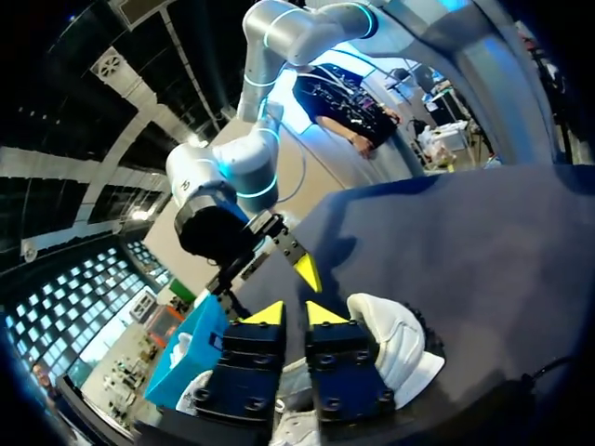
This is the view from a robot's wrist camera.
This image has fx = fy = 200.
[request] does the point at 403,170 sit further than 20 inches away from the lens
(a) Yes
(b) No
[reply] a
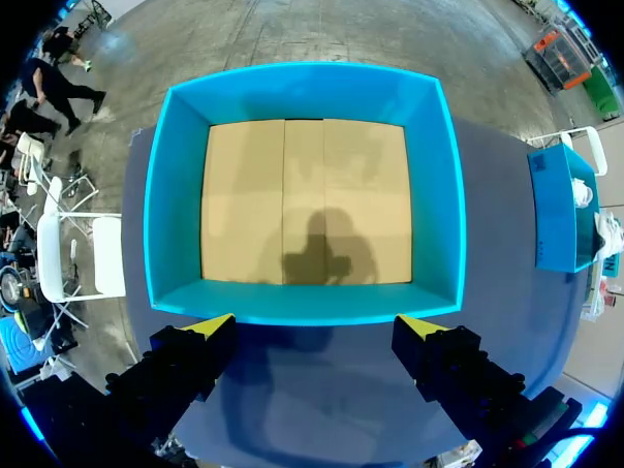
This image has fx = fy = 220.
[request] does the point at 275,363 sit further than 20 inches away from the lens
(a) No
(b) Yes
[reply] a
